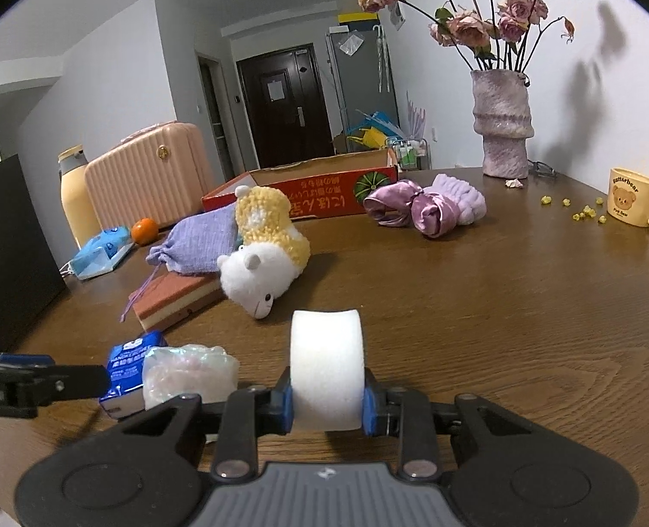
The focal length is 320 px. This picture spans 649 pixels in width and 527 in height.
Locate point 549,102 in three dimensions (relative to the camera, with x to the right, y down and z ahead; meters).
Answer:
(0.576, -0.442, 0.602)

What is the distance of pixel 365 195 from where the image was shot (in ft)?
1.576

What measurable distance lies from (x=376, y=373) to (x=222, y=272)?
0.513ft

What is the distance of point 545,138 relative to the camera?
26.56 inches

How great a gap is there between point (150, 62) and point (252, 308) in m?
3.166

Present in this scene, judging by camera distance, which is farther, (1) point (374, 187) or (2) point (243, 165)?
(2) point (243, 165)

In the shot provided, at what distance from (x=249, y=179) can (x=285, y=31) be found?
4.605 meters

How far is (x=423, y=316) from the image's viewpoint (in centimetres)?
24.7

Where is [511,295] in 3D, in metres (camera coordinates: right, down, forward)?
(0.165, 0.024, 0.248)

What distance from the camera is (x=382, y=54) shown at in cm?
258.6

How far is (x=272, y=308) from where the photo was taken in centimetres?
29.8

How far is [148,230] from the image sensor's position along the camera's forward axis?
62.0 centimetres

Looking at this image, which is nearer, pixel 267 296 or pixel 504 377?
pixel 504 377

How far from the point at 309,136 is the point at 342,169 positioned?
14.329 ft

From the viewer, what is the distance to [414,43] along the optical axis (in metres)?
1.688

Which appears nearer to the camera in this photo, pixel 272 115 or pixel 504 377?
pixel 504 377

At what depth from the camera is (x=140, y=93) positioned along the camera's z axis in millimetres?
2343

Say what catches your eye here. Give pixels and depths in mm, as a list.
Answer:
- white round sponge (327, 367): 113 mm
